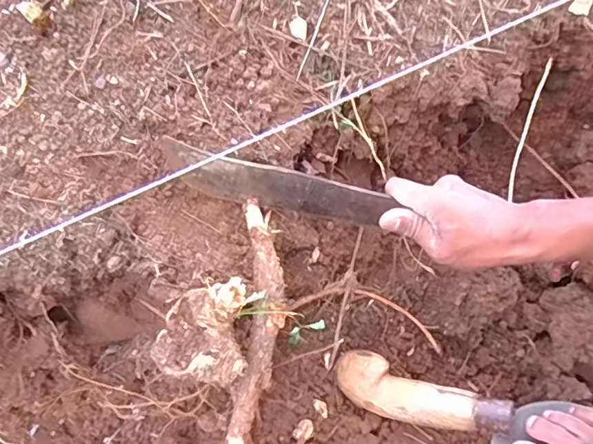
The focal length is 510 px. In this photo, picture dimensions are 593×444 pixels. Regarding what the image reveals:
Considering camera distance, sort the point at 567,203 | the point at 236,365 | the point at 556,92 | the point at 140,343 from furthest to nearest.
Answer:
the point at 556,92
the point at 140,343
the point at 567,203
the point at 236,365

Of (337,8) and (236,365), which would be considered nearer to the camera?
(236,365)

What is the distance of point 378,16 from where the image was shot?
43.3 cm

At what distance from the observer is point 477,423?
0.437 metres

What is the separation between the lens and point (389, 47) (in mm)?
434

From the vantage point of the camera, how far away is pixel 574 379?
0.470 metres

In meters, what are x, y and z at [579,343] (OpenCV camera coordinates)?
(0.263, 0.113, 0.475)

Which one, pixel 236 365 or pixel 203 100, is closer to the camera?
pixel 236 365

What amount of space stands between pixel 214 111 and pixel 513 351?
15.94 inches

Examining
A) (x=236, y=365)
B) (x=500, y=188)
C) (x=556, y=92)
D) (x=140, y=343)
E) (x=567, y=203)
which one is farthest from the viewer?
(x=500, y=188)

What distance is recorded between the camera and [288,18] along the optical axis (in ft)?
1.403

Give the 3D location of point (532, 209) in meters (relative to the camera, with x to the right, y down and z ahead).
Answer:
(0.191, -0.010, 0.414)

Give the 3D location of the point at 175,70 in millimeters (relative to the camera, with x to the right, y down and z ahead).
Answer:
(-96, -120, 405)

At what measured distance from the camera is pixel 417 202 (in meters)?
0.420

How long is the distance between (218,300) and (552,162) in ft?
1.391

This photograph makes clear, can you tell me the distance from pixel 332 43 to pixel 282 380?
1.026 feet

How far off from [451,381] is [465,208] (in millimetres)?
223

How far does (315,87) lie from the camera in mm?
433

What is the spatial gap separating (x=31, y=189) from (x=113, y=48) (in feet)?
0.408

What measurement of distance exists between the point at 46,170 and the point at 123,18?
0.434 ft

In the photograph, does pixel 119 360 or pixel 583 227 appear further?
pixel 119 360

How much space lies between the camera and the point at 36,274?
37.5 cm

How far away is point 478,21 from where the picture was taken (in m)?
0.450
